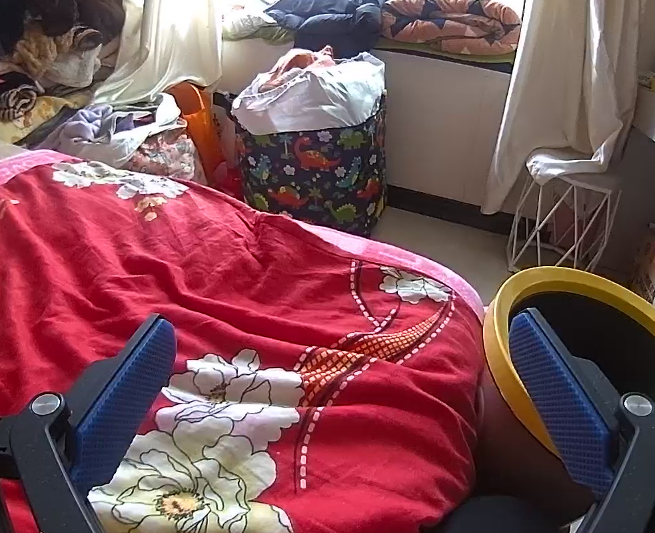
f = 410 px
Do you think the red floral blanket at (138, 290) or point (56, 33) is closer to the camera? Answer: The red floral blanket at (138, 290)
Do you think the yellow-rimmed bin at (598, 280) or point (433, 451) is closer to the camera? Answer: Point (433, 451)
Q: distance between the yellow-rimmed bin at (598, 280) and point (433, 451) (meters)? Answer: 0.293 m
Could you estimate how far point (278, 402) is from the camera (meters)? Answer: 0.289 m
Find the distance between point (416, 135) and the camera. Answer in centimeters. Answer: 152.5 cm
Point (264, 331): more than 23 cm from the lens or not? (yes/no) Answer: Yes
